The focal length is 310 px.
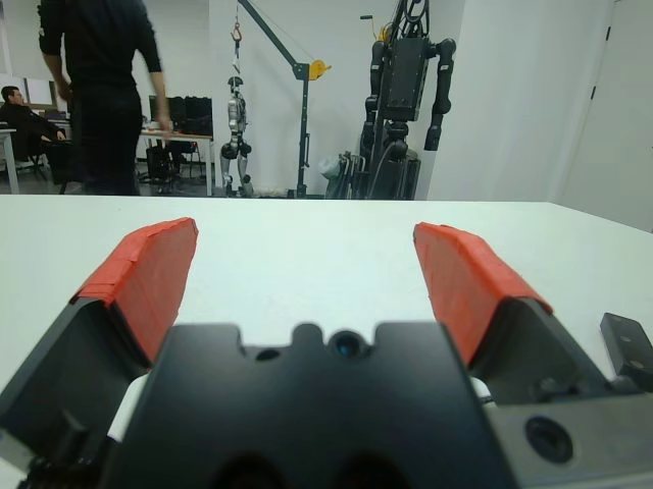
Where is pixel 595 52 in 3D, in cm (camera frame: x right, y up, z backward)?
(168.6, 119.4, -171.2)

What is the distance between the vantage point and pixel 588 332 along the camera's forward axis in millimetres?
263

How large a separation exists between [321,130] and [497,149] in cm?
121.9

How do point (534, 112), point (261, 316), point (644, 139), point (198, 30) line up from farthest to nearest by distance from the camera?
point (198, 30) → point (534, 112) → point (644, 139) → point (261, 316)

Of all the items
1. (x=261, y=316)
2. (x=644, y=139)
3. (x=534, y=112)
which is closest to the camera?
(x=261, y=316)

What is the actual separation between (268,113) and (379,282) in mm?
2248

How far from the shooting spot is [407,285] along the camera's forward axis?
1.137ft

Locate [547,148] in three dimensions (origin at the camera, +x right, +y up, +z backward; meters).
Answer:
(1.529, 0.689, -1.934)

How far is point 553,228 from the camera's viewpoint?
22.69 inches

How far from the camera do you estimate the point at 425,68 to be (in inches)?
53.61

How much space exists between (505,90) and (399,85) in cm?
91.4

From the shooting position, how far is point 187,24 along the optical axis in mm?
2777

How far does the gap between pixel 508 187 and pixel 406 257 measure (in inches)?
81.14

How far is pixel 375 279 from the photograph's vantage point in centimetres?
35.8

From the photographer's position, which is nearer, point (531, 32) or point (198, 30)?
point (531, 32)

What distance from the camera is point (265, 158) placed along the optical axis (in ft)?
7.924

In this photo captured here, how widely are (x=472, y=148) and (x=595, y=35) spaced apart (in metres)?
0.890

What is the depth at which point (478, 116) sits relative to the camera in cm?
188.4

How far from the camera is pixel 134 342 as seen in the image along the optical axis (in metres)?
0.080

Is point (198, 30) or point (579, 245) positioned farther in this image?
point (198, 30)

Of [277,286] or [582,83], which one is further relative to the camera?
[582,83]

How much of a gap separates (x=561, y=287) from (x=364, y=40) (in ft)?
7.809

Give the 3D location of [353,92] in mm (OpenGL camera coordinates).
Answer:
(346, 1219, -2277)
